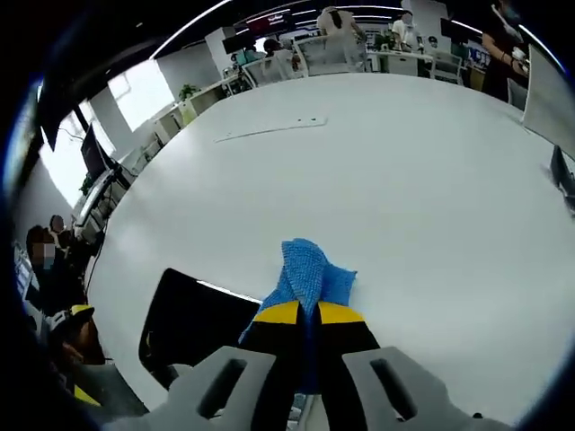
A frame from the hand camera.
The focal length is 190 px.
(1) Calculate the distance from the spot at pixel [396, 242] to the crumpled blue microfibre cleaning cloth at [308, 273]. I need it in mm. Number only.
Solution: 115
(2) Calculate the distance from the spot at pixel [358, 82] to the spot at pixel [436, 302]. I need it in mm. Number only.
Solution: 732
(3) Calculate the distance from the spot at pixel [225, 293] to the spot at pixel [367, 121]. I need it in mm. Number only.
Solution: 390
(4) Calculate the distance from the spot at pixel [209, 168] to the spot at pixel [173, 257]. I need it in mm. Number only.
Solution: 213
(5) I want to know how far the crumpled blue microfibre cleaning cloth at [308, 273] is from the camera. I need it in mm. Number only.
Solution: 109
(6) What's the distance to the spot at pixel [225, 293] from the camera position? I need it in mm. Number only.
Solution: 179
